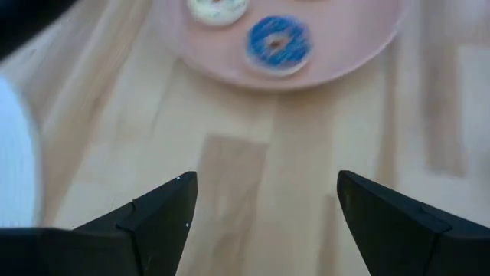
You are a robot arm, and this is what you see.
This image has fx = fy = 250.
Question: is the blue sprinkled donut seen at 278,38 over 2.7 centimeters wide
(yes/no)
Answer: Yes

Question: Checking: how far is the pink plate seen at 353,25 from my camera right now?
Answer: ~19.4 centimeters

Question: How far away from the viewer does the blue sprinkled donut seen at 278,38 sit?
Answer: ~17.8 centimeters

